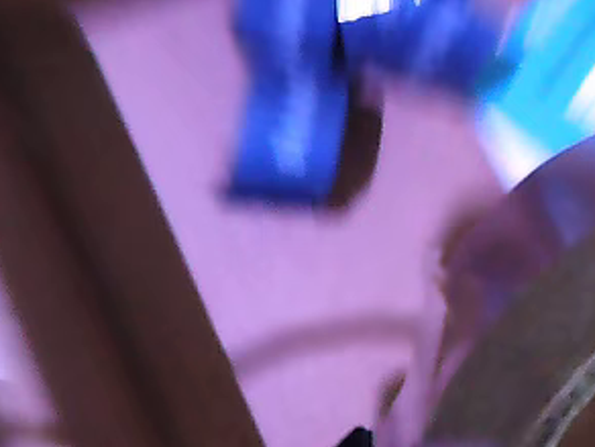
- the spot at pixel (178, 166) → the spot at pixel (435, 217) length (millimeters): 61
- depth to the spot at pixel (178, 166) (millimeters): 220
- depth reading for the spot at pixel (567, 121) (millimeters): 219
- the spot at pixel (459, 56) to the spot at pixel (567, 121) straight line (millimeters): 37
